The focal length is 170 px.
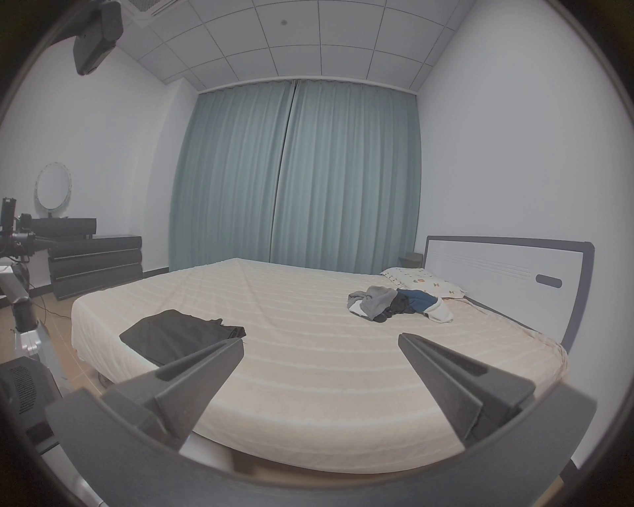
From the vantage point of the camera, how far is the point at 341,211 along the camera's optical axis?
1880 millimetres

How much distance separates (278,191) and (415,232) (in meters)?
1.685

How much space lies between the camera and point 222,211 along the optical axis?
76.26 inches

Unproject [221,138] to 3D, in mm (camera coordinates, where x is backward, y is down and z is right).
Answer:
(-1851, -1552, -1288)

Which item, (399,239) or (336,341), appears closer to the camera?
(336,341)

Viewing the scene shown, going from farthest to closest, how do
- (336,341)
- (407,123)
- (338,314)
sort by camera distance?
(407,123)
(338,314)
(336,341)

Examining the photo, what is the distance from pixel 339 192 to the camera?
185.9 centimetres

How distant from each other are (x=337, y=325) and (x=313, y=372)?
0.853 ft

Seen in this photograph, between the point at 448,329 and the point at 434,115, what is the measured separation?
2.176 meters

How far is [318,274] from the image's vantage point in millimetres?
1444

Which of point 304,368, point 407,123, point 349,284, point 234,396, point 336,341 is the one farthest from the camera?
point 407,123

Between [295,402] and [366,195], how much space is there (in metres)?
1.941

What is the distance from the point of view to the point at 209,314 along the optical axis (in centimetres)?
54.4

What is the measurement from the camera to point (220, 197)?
1.923 metres

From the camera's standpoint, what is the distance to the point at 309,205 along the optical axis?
1890 millimetres

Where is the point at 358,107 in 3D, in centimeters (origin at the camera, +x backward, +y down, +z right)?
(-173.1, -186.1, 52.9)

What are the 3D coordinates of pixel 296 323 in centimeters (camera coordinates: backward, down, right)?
(-59.5, 25.1, -7.3)

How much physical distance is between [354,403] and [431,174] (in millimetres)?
2100

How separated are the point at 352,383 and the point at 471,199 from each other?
1.490m

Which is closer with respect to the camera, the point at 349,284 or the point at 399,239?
the point at 349,284

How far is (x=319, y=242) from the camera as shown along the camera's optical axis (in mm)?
1927

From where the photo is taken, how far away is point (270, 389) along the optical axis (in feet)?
0.958

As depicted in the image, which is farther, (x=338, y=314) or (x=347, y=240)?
(x=347, y=240)
